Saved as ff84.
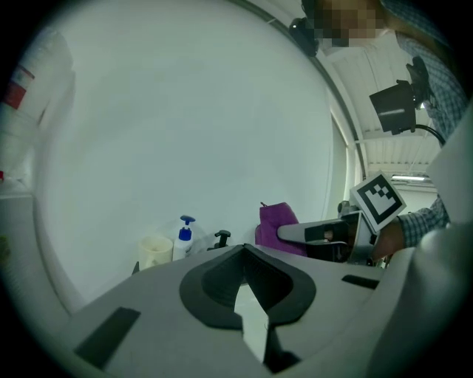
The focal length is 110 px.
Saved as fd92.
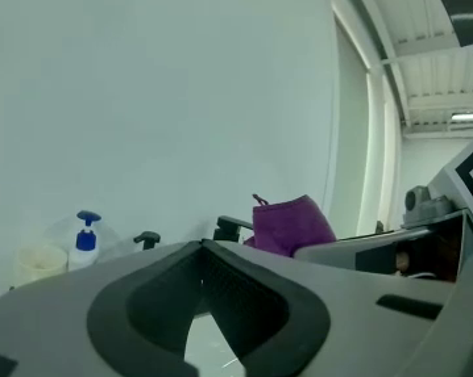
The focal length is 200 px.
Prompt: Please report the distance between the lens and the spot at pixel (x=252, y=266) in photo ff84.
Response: 8.3 cm

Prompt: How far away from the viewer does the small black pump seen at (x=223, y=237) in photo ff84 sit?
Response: 31.9 cm

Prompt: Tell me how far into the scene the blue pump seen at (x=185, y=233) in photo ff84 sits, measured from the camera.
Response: 25.2 cm

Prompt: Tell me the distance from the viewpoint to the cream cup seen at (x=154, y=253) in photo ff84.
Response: 19.9 cm

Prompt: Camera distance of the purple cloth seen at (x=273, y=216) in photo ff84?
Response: 19.1 cm

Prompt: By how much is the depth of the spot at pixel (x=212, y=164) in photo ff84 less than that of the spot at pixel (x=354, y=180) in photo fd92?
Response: 161.1 cm

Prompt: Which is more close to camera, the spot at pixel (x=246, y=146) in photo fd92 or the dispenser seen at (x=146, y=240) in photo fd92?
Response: The dispenser seen at (x=146, y=240) in photo fd92

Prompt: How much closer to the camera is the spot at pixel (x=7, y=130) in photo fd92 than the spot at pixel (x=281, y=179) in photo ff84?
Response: 30.1 cm

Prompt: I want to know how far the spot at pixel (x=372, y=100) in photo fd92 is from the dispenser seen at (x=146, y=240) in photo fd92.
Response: 296.8 cm

